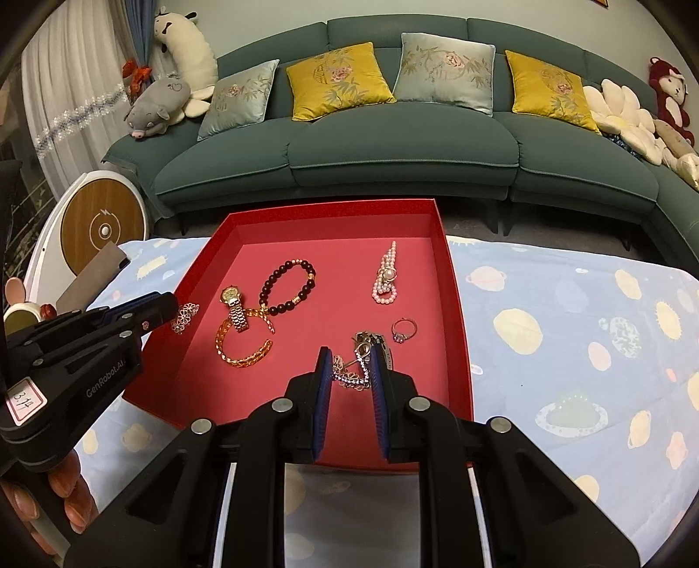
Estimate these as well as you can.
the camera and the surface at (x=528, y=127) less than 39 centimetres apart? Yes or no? no
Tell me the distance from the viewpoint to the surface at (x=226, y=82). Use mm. about 986 millimetres
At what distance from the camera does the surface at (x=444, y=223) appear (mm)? about 942 millimetres
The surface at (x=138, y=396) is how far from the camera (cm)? about 15.3 centimetres
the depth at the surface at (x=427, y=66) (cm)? about 78.3 centimetres
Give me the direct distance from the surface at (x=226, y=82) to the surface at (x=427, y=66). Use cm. about 97.5 centimetres
